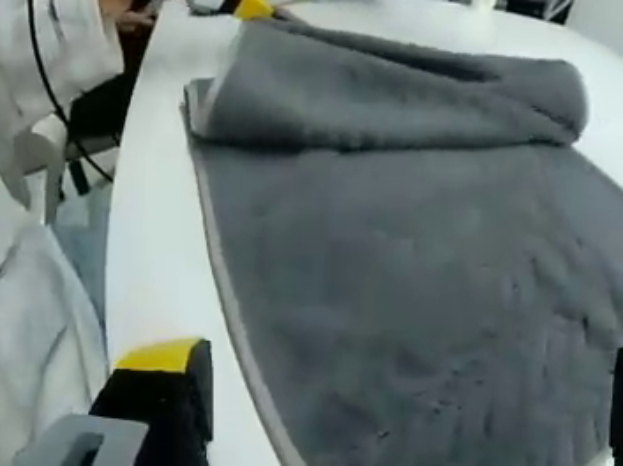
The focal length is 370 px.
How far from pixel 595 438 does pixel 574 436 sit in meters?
0.013

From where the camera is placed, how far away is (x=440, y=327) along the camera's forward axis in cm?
17.0

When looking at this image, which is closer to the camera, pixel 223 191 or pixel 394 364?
pixel 394 364

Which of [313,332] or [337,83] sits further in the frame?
[337,83]

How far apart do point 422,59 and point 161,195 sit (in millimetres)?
221

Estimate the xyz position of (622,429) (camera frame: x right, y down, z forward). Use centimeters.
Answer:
(6.8, 5.3, 5.7)

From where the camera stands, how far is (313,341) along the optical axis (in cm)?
16.5

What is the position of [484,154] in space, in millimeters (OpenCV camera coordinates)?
(138, -62, 272)

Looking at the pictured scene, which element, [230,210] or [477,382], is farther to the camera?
[230,210]

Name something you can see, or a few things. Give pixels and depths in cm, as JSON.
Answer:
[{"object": "dark grey towel", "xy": [435, 269], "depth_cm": 19.4}]

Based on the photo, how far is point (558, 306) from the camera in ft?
0.574

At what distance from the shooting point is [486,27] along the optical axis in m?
0.612

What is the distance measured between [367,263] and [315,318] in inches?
1.73

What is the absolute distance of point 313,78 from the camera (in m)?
0.244

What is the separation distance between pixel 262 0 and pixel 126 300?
32.1cm

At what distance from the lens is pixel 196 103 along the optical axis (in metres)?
0.267

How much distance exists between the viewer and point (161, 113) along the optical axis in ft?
0.953

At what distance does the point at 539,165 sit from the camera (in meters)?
0.269
